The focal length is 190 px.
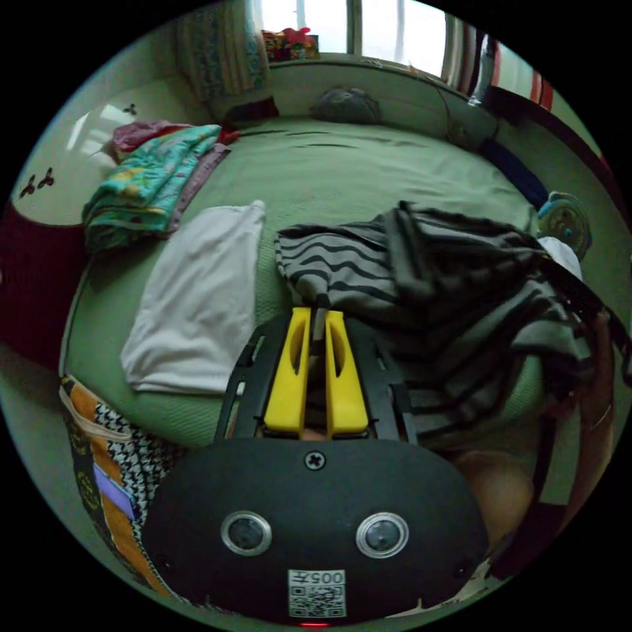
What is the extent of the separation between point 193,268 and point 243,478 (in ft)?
1.00

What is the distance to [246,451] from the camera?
0.154 ft

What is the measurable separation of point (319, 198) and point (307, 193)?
34 mm

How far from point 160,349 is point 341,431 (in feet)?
0.94

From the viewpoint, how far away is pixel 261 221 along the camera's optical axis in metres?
0.29

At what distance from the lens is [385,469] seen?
0.04m

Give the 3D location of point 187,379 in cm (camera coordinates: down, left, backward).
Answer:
(8.0, 17.9, -20.8)

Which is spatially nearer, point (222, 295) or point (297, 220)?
point (222, 295)

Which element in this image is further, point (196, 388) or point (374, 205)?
point (374, 205)

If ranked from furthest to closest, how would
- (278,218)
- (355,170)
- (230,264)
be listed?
(355,170) → (278,218) → (230,264)

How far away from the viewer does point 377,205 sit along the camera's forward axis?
1.018 feet

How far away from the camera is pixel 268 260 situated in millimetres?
262

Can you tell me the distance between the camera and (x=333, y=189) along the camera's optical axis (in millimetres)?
330

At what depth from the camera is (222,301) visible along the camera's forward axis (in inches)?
9.35

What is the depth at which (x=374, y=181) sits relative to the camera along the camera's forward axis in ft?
1.14

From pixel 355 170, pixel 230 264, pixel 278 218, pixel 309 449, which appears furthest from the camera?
pixel 355 170

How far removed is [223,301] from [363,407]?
235 mm

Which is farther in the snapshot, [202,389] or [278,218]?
[278,218]

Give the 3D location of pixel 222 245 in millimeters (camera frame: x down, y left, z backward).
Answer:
(-122, 155, -262)

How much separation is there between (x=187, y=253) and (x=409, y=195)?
46.4 centimetres

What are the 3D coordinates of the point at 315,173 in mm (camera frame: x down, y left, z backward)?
(-356, 7, -362)

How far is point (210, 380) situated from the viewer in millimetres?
213

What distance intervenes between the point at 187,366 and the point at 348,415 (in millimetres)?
250
